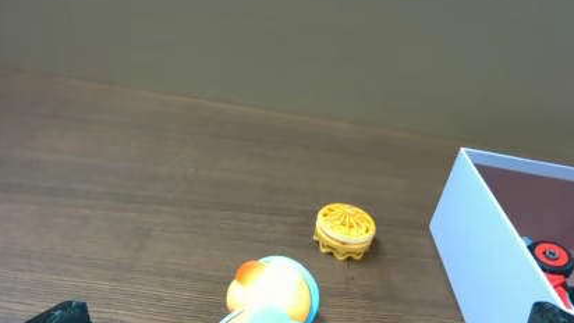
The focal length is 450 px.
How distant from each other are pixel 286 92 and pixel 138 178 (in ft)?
0.838

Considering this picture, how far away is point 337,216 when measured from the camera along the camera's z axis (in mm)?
389

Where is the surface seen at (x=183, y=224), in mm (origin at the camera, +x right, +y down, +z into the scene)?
(-87, 53, 386)

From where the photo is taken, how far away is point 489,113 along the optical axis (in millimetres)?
625

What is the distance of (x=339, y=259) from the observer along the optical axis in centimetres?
37.7

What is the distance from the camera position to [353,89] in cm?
61.3

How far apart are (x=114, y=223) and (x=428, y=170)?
35.7 cm

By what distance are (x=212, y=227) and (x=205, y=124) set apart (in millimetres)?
198

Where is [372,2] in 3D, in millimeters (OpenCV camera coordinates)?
(106, -197, 555)

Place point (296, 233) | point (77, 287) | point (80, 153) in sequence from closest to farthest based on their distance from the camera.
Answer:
point (77, 287) → point (296, 233) → point (80, 153)

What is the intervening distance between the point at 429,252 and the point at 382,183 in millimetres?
116

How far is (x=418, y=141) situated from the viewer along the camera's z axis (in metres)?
0.618

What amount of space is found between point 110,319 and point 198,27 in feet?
1.287

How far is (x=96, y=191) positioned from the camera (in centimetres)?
40.6

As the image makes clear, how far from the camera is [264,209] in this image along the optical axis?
422mm

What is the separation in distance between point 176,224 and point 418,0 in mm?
397

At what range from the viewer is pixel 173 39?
58.5 centimetres

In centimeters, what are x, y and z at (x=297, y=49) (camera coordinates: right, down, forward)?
(1.4, -14.5, 58.8)

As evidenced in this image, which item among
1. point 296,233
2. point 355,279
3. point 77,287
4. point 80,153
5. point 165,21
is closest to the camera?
point 77,287

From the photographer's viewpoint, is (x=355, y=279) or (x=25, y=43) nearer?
(x=355, y=279)

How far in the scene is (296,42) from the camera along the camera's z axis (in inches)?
22.94

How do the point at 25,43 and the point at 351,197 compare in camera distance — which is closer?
the point at 351,197

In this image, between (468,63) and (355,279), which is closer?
(355,279)
